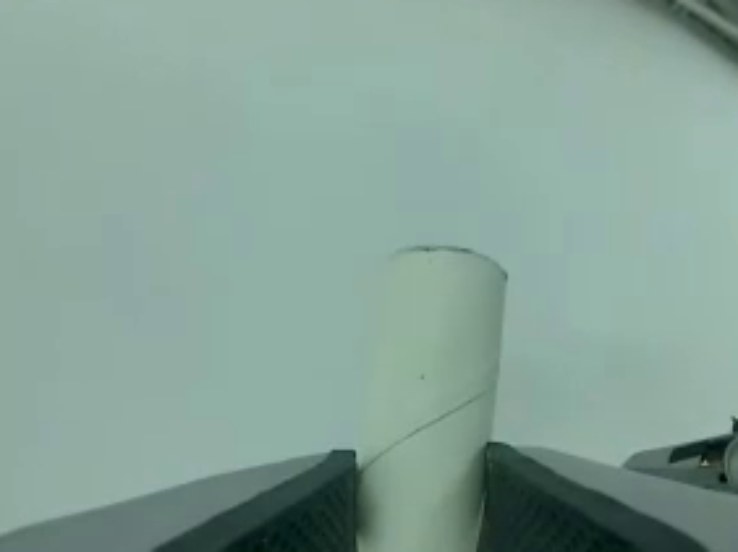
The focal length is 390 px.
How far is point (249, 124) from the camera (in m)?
0.42
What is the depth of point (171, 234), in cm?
33.9
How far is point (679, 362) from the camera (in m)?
0.50
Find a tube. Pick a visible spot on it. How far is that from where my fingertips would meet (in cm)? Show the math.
Where the fingertips would meet: pixel (432, 434), depth ≈ 11.0 cm
Tube: pixel (435, 409), depth ≈ 11.2 cm
Forward = object depth − fingertip depth = 11.2 − 11.0 = 0.2 cm
Right of the fingertips ≈ 0.1 cm
Down from the fingertips ≈ -0.7 cm
Straight-line distance = √(forward² + right² + down²) = √(0.2² + 0.1² + (-0.7)²) = 0.7 cm
